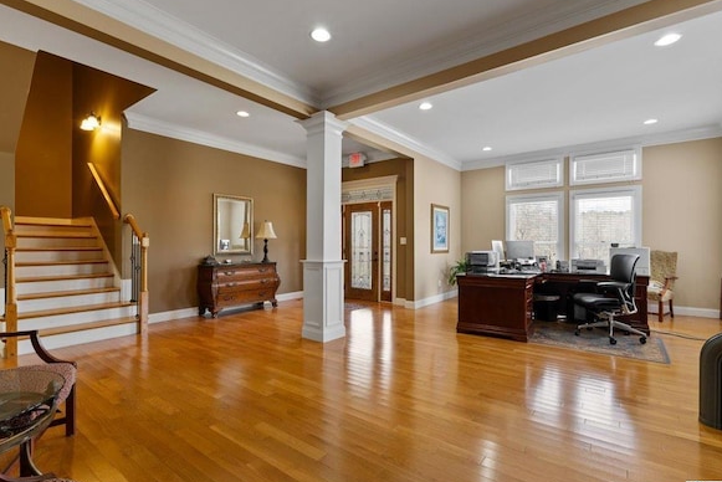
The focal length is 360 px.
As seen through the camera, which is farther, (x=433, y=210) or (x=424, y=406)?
(x=433, y=210)

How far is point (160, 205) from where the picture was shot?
5.46m

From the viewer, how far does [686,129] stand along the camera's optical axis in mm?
5611

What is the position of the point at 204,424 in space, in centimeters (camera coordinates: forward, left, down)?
(235, 102, 120)

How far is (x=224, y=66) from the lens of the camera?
3.39 m

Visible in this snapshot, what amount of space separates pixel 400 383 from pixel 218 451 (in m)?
1.49

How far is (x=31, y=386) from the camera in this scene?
167 centimetres

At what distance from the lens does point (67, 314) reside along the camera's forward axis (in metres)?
4.40

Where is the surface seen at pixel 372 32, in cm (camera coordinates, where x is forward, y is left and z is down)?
(309, -10, -177)

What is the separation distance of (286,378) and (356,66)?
3.07m

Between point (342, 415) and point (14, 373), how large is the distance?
5.93 ft

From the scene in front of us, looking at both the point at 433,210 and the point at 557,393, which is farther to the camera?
the point at 433,210

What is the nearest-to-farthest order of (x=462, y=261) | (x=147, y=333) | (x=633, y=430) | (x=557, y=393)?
1. (x=633, y=430)
2. (x=557, y=393)
3. (x=147, y=333)
4. (x=462, y=261)

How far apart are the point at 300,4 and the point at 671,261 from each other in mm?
6548

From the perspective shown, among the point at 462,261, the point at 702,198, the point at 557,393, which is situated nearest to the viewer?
the point at 557,393

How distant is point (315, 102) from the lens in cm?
435

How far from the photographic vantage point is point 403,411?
249cm

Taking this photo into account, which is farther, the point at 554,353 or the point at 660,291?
the point at 660,291

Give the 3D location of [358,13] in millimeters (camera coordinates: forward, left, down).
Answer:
(2839, 16, -1778)

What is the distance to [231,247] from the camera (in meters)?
6.30

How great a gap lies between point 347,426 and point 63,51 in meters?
4.06

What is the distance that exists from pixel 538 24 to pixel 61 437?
4371 millimetres

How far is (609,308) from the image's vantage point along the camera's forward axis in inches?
171
